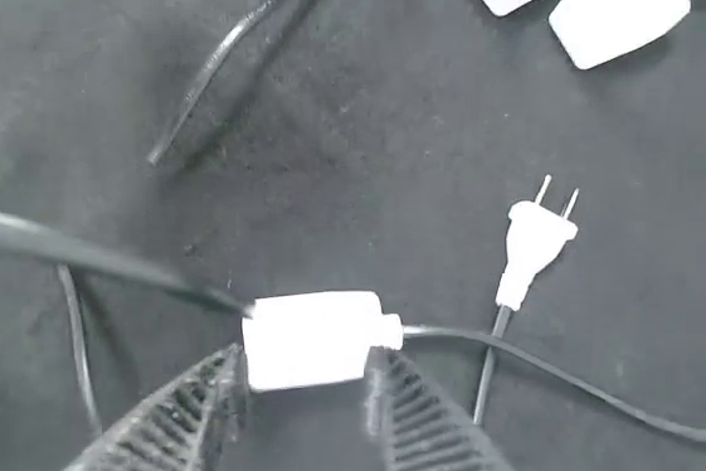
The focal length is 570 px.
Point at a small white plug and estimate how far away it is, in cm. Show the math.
Pixel: (539, 233)
Edges: (510, 225), (554, 259)
Span in pixels = √((554 - 510)² + (259 - 225)²) = 56 px
True span ≈ 2.1 cm
Depth = focal length × true span / span in pixels = 570 × 2.1 / 56 = 21.4 cm
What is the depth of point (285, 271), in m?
0.216
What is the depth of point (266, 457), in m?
0.202
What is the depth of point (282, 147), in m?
0.225
